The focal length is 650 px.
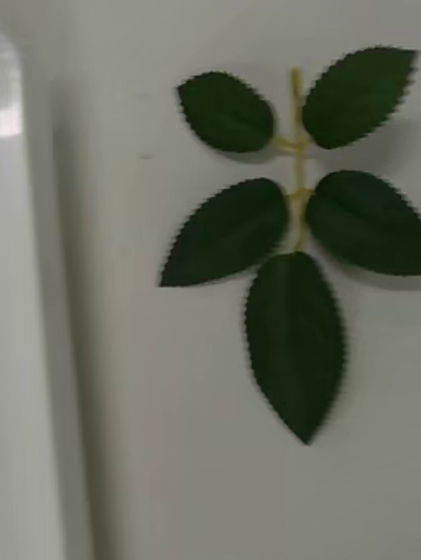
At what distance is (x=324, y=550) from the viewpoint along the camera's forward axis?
256 mm

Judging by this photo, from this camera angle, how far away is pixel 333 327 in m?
0.249

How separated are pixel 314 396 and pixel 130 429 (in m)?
0.077

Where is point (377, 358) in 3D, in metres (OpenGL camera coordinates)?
(0.067, -0.032, -0.261)

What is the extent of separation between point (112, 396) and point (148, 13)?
160mm

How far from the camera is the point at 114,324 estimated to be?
0.268m

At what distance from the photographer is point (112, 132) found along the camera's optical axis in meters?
0.274

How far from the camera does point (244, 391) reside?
26.3cm

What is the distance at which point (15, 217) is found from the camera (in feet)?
0.857

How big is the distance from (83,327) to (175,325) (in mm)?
39

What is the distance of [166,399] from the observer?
0.265 metres

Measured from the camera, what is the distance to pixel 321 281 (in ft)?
0.822

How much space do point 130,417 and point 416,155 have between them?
15.7cm

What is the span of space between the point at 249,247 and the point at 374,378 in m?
0.073

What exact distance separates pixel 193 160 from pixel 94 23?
0.072 m

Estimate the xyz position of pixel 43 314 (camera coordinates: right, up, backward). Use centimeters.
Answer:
(-6.8, -1.4, -25.8)

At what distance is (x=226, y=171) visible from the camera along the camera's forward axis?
10.61 inches

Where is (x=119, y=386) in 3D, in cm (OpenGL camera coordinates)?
(-3.8, -4.5, -26.6)
